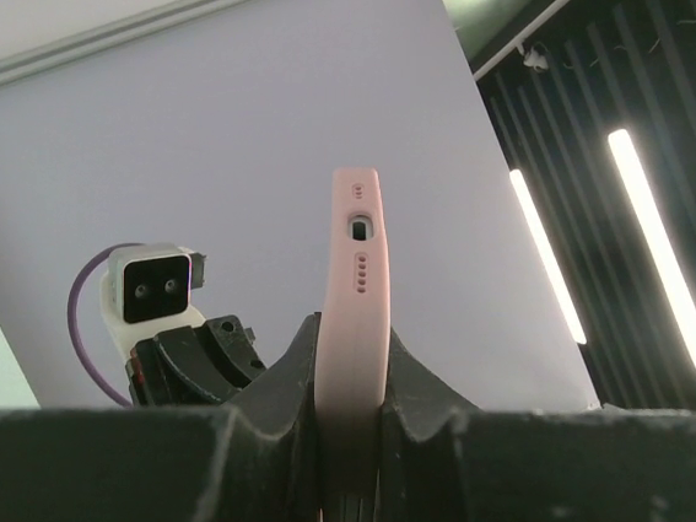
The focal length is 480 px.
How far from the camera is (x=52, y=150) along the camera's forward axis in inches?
32.27

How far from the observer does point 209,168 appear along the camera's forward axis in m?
0.86

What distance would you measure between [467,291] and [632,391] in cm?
240.7

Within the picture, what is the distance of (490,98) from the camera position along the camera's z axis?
3.01m

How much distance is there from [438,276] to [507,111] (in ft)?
7.60

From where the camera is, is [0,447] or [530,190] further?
[530,190]

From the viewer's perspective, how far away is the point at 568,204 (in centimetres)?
269.0

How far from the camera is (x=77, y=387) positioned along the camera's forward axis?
2.700ft

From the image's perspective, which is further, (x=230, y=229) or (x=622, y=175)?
(x=622, y=175)

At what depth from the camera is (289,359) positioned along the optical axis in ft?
0.34

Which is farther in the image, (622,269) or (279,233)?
(622,269)

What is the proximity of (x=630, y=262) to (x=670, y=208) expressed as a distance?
0.44 metres

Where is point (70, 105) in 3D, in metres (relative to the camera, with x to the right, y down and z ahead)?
(-0.475, -0.267, 0.825)

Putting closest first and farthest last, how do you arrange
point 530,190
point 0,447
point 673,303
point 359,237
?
point 0,447 → point 359,237 → point 673,303 → point 530,190

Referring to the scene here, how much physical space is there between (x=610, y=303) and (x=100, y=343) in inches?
104.30

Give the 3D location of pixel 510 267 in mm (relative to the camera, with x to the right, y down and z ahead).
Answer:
(326, 12, 959)

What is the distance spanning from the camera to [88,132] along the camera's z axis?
830 mm

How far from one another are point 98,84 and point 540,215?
272.7cm

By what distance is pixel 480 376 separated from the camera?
94.6cm

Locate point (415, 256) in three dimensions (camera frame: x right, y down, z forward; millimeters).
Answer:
(130, -9, 923)

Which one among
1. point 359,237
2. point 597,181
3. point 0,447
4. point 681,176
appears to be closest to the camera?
point 0,447

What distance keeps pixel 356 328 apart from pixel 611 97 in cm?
247.4

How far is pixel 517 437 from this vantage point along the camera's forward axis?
0.108 feet
